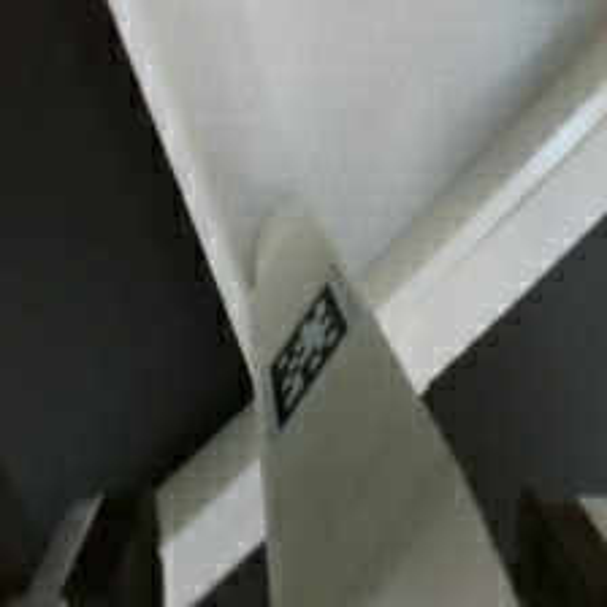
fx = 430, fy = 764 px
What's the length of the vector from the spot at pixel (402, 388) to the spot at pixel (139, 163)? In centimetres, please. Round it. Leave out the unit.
13
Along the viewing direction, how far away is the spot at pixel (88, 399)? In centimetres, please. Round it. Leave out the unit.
19
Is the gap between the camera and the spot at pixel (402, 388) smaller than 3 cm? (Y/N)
N
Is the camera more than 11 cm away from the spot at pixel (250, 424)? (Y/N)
Y
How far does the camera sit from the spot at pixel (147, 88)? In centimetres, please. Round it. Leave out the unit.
14
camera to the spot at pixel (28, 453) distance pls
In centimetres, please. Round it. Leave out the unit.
19
